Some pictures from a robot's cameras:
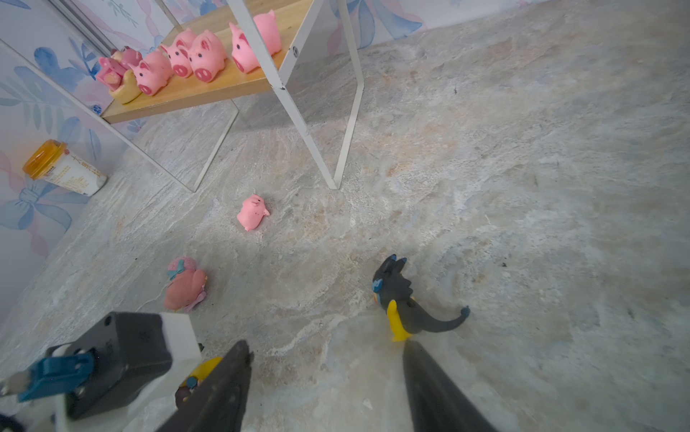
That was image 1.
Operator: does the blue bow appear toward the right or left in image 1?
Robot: left
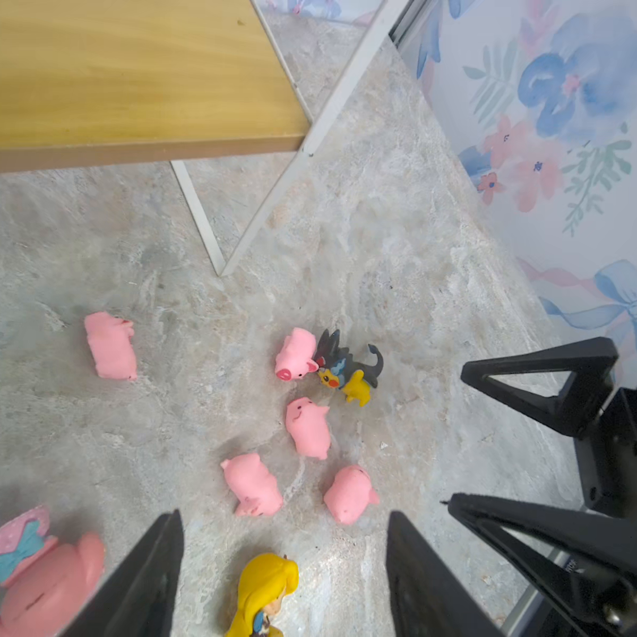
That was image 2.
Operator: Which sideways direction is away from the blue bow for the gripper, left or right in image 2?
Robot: right
